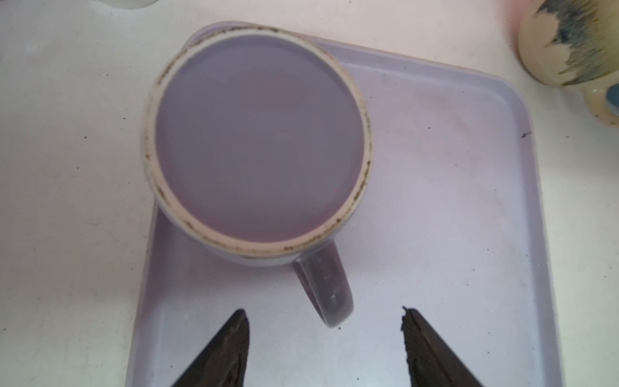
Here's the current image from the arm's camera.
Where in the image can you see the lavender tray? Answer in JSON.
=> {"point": [451, 233]}
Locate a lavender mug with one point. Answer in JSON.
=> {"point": [259, 134]}
